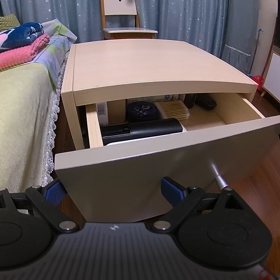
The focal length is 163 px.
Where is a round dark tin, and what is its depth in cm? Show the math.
Pixel: (143, 111)
Opposite edges: (126, 112), (158, 109)
Span in pixels = sqrt((158 - 126)^2 + (112 - 109)^2) = 32 px
Actual span ≈ 6.8 cm
Depth = focal length * actual span / span in pixels = 163 * 6.8 / 32 = 34.6 cm
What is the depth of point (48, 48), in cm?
76.9
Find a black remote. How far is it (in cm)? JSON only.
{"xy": [141, 129], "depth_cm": 26.9}
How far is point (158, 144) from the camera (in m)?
0.115
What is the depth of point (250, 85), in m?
0.232
